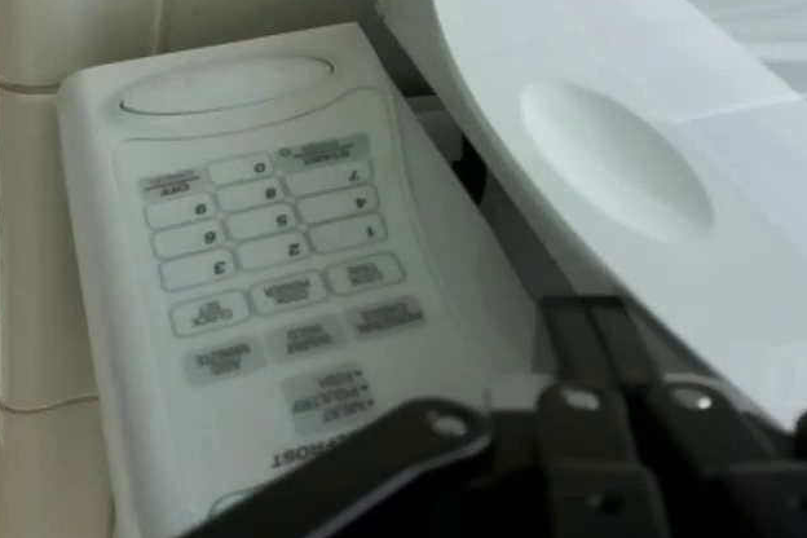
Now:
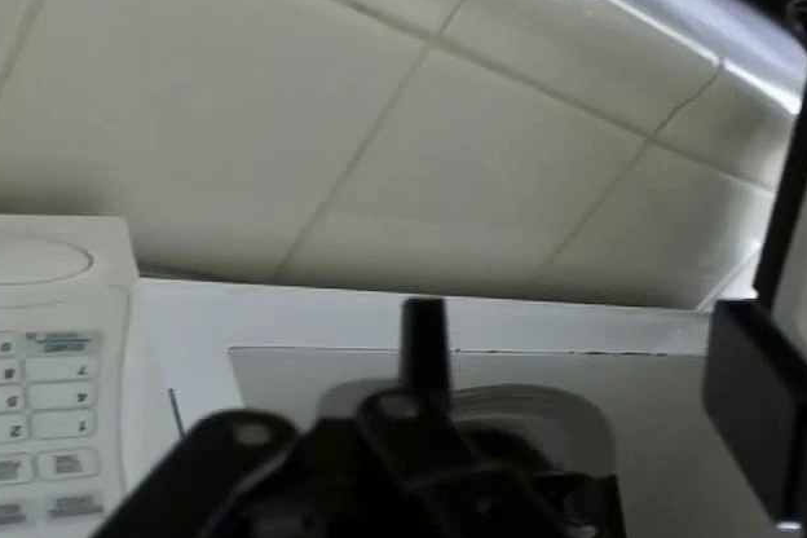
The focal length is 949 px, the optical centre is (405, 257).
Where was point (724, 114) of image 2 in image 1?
out of view
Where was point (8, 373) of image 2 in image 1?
[269, 192]
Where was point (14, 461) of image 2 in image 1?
[301, 280]
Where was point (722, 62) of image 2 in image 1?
out of view
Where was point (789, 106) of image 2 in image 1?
out of view
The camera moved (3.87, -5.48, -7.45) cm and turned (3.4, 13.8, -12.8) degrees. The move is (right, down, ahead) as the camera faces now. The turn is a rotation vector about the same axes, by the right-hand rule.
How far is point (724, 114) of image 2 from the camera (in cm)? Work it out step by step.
In image 1: out of view, so can't triangulate
Depth ≈ 50.8 cm
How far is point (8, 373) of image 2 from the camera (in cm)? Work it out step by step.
In image 1: (269, 192)
Lens distortion: small
Without the rotation = (269, 192) rotated by (-3.4, -13.8, 12.8) degrees = (38, 189)
Disparity in y = 189 - 373 = -184 px
Pixels from centre = 189 - 257 = -68 px
Depth = (focal length * move down - pixels from centre * move ahead) / disparity = (949 * (-5.48) - (-68) * (-7.45)) / (-184) = (-5200.52 - 506.6) / (-184) = -5707.12 / (-184) = 31.0 cm
